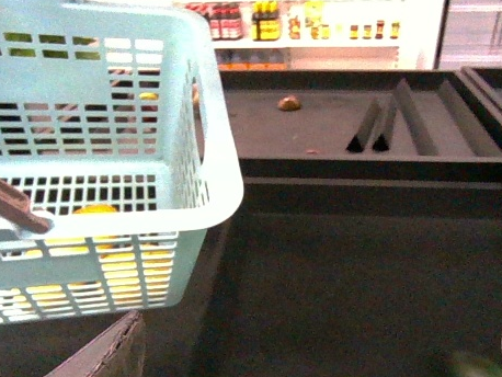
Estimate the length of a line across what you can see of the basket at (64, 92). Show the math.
Physical span ≈ 29.7 cm
Edge pixels: (89, 2), (89, 313)
Span in the image = 313 - 2 = 311 px
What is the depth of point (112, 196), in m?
0.527
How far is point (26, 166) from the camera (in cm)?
51.5
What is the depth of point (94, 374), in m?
0.077
